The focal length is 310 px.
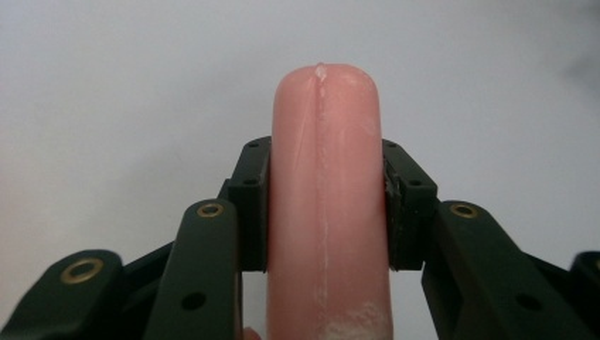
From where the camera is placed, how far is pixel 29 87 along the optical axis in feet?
0.620

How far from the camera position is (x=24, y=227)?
159 millimetres

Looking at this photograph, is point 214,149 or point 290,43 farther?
point 290,43

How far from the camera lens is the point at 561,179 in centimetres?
20.2

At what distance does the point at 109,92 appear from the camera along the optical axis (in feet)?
0.634

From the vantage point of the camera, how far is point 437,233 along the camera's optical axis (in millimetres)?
74

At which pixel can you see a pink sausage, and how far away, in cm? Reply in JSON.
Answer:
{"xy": [326, 206], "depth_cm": 7.8}

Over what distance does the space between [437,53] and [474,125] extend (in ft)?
0.210

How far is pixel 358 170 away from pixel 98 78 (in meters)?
0.194

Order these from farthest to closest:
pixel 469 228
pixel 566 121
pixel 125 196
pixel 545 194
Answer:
pixel 566 121 > pixel 545 194 > pixel 125 196 > pixel 469 228

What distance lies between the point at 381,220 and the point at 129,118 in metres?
0.171

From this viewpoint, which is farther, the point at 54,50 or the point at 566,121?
the point at 566,121

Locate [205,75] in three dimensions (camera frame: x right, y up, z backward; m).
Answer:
(-0.063, 0.063, -0.205)

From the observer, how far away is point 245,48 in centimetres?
21.6

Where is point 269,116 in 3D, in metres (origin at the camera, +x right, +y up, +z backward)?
(-0.020, 0.034, -0.198)

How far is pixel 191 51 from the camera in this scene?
0.693 feet

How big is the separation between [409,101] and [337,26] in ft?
0.262

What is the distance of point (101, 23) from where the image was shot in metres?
0.212
